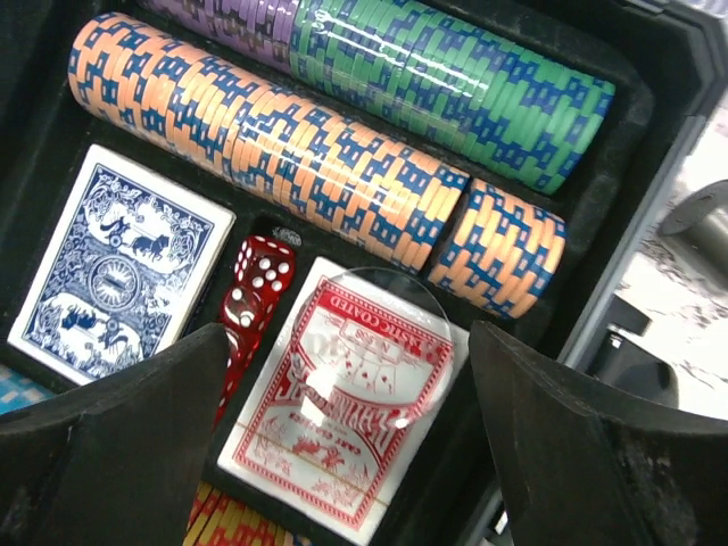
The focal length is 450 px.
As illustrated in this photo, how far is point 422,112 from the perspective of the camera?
0.15 m

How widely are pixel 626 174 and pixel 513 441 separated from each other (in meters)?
0.09

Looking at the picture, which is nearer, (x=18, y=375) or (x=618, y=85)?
(x=618, y=85)

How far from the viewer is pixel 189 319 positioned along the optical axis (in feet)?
0.57

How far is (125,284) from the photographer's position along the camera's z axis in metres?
0.17

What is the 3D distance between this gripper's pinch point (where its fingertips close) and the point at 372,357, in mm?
16

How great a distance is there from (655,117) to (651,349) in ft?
0.30

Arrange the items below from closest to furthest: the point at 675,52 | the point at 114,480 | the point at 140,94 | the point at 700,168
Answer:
the point at 114,480 < the point at 675,52 < the point at 140,94 < the point at 700,168

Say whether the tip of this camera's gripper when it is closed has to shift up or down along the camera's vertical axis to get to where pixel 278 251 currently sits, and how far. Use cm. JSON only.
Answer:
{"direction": "up", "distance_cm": 2.8}

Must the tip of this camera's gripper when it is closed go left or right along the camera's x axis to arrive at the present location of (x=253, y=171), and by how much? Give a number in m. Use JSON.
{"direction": "left", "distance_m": 0.032}

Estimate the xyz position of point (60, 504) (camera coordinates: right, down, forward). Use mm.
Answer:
(-46, 34, 66)

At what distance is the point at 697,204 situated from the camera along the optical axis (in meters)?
0.16

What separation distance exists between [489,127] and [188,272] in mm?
121

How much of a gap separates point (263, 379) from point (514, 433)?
0.320 feet

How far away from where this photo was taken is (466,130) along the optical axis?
144 mm

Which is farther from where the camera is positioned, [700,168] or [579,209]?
[700,168]

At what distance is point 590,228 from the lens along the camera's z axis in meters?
0.14

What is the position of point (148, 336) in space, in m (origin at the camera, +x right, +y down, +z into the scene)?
(-0.086, 0.024, 0.174)

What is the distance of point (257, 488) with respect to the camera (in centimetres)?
17.0

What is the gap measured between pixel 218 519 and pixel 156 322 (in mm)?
77

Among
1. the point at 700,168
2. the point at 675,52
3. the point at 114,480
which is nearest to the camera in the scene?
the point at 114,480

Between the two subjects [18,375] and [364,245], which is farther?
[18,375]

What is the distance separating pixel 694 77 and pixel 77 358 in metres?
0.23

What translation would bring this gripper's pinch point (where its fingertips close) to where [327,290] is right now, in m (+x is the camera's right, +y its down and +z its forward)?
(-0.008, -0.014, 0.011)

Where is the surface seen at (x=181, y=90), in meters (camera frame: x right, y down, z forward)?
(-0.062, -0.062, 0.148)

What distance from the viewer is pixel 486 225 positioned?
13.8 centimetres

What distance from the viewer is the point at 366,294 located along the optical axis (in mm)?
158
